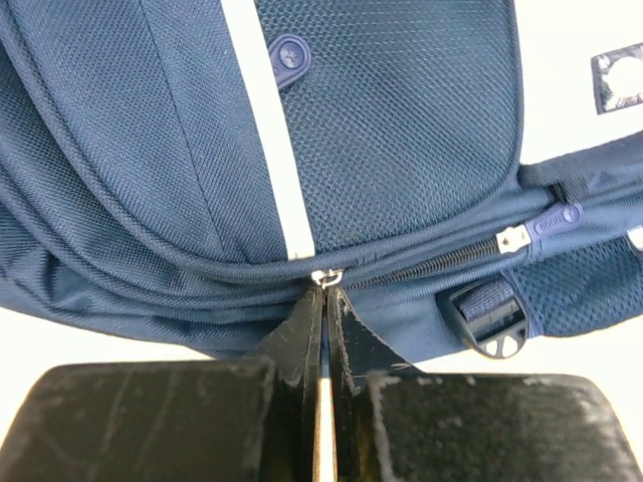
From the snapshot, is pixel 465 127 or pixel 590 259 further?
pixel 590 259

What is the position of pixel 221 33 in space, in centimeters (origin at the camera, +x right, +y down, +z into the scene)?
(-3.2, -6.3, 11.5)

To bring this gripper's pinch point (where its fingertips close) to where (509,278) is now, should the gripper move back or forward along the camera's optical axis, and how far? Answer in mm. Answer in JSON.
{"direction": "forward", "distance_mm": 35}

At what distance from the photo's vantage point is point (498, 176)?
0.520 feet

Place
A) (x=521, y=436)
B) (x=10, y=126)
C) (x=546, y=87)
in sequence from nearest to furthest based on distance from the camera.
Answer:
1. (x=521, y=436)
2. (x=10, y=126)
3. (x=546, y=87)

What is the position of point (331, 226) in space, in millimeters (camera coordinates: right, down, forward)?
(0, -7, 139)

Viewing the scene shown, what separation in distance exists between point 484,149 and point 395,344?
0.089 m

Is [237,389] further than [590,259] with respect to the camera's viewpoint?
No

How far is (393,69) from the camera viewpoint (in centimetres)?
13.7

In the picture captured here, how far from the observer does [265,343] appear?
89mm

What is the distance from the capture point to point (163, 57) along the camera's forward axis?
0.367 ft

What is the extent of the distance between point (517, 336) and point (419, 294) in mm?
48

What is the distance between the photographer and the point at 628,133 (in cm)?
17.0

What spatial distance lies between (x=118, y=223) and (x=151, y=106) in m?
0.038

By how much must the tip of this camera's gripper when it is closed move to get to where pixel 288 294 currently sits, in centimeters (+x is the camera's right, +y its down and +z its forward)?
(-1.4, 0.0, 0.1)

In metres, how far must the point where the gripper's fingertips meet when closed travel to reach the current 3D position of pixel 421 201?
0.051

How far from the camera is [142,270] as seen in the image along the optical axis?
13.1 centimetres

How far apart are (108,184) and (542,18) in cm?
17.0

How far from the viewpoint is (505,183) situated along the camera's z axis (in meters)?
0.158

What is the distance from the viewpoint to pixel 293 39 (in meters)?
0.124

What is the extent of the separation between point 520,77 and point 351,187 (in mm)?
81

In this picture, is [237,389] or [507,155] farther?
[507,155]

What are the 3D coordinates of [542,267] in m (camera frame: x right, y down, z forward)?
(0.102, 0.010, 0.188)

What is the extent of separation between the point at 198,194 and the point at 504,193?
131 mm

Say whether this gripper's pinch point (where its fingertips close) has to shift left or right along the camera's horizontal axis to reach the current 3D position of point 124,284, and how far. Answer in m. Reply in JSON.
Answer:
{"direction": "left", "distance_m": 0.067}

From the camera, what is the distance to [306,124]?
0.427 ft

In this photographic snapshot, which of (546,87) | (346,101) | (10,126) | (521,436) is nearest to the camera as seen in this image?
(521,436)
